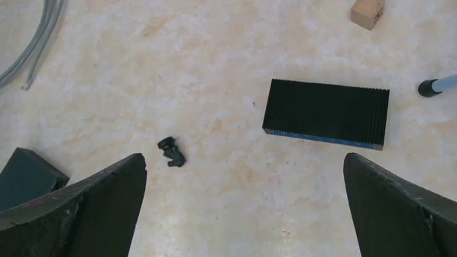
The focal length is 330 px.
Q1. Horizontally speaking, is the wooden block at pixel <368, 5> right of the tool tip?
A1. Yes

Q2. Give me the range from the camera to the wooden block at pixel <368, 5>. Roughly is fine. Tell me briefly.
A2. 41 cm.

